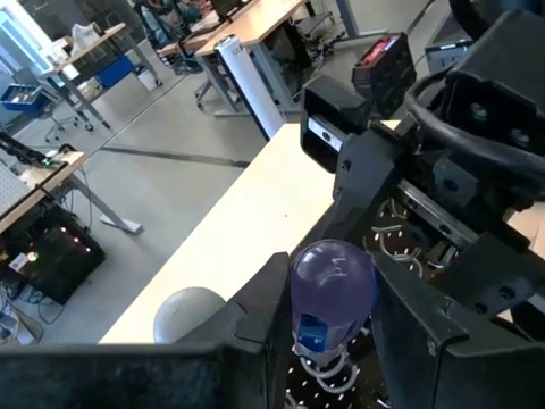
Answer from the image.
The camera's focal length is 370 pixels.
[request] The blue-handled screwdriver located at (332,289) is how far from the camera?
[reply] 0.09 m.
[request] The point at (321,142) is how far from the camera?
[reply] 0.20 m.
[request] The point at (366,96) is how far from the camera?
[reply] 2.43 m.
[request] The point at (59,73) is how far from the camera?
[reply] 5.25 m.
[request] The point at (439,172) is how far from the camera?
[reply] 0.15 m.
[request] The point at (102,191) is how far from the camera?
[reply] 4.20 m.
